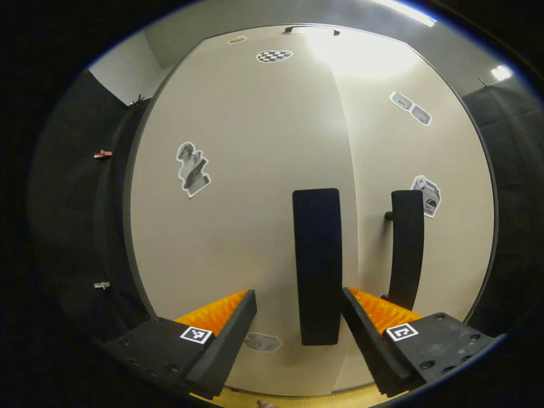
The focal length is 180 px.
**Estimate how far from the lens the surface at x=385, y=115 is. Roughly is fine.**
145 mm

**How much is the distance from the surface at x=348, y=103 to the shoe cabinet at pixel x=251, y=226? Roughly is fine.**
171 mm

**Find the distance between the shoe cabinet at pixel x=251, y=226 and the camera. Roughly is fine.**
154 mm

